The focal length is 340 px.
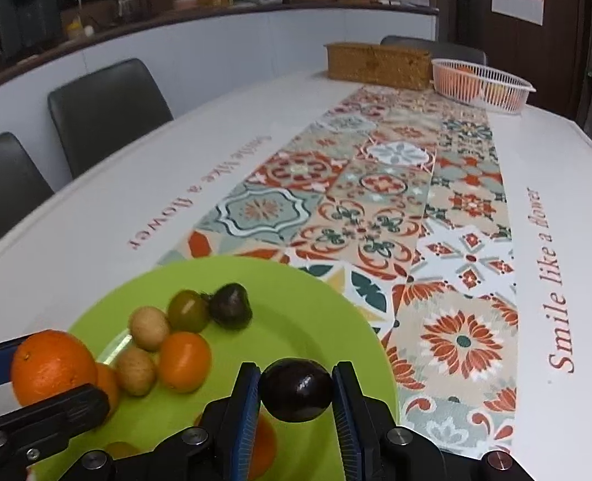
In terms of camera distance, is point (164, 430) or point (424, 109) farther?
point (424, 109)

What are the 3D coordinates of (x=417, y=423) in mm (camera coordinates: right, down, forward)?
(66, 97, 155)

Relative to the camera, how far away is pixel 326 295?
8.16 inches

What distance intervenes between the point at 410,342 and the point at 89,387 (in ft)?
0.586

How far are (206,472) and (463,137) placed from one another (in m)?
0.547

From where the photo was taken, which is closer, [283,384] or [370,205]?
[283,384]

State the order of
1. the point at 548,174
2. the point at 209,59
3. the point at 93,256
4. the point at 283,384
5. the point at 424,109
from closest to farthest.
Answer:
1. the point at 283,384
2. the point at 93,256
3. the point at 548,174
4. the point at 424,109
5. the point at 209,59

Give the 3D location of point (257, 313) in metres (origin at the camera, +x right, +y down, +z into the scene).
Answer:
(-0.024, 0.046, 0.211)

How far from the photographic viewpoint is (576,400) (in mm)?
146

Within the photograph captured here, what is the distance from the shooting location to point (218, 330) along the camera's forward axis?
207 millimetres

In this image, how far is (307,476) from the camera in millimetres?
130

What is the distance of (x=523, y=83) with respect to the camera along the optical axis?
24.93 inches

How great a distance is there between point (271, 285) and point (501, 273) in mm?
184

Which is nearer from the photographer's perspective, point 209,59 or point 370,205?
point 370,205

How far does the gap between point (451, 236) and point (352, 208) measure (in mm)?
96

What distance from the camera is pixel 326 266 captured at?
25.8 cm

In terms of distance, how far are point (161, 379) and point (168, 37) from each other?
128.0cm

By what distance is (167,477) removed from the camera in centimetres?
5.7

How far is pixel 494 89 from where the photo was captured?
0.609m

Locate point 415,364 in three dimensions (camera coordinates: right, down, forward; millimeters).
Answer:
(72, 73, 185)

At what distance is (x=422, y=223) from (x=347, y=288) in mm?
111

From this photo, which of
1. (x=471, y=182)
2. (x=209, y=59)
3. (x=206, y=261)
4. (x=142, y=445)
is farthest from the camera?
(x=209, y=59)

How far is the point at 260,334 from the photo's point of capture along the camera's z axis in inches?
7.95
